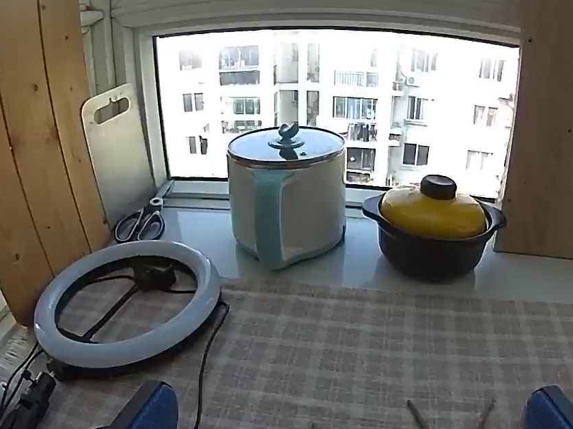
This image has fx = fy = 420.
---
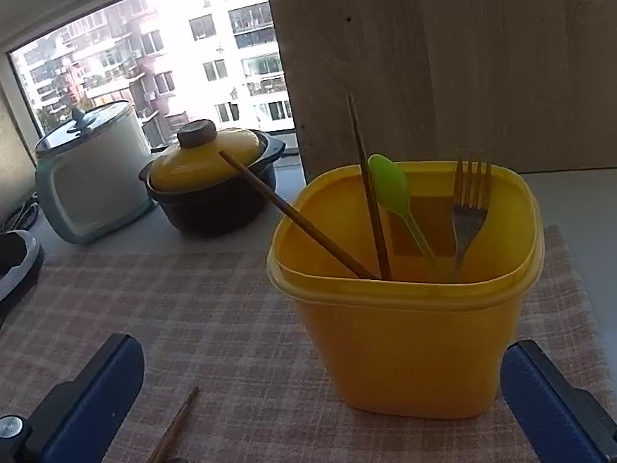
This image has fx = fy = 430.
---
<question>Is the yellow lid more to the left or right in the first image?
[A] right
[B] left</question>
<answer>[A]</answer>
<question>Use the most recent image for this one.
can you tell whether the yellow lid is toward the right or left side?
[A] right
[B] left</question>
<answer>[B]</answer>
